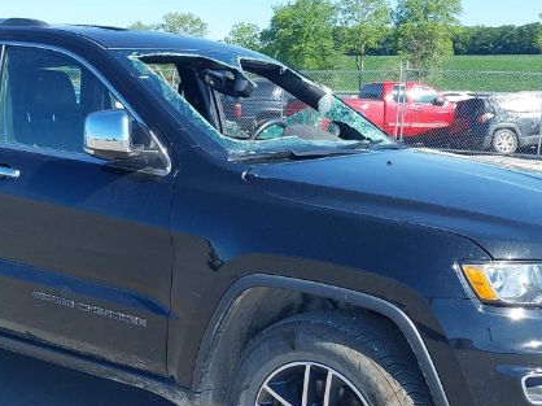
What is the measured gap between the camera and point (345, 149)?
4.37 meters

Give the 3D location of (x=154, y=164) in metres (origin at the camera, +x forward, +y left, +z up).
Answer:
(3.84, 0.47, 0.16)

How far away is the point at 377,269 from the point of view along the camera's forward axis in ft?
10.7

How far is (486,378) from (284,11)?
68.1 m

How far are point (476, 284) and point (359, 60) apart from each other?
67.5m

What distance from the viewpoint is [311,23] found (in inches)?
2688

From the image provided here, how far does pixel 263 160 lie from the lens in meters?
3.85

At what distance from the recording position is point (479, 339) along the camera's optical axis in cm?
311

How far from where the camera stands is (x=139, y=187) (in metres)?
3.85

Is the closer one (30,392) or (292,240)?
(292,240)

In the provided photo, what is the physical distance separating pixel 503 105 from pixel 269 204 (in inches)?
745

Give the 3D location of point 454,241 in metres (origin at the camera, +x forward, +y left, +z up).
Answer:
(3.19, -0.62, -0.13)

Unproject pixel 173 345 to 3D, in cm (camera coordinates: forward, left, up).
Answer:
(375, 39, -57)

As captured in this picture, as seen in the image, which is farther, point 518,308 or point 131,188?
point 131,188

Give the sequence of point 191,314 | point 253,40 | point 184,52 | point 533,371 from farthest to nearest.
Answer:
point 253,40, point 184,52, point 191,314, point 533,371

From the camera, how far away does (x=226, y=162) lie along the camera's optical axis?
3.73m

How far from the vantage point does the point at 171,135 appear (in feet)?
12.6

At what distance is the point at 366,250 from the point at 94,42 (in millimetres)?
1701

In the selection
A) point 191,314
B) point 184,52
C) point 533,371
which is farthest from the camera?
point 184,52

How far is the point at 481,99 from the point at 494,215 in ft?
60.7

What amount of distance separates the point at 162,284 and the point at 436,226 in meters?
1.14

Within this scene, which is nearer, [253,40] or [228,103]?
[228,103]

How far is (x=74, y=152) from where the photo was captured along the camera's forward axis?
13.6 feet
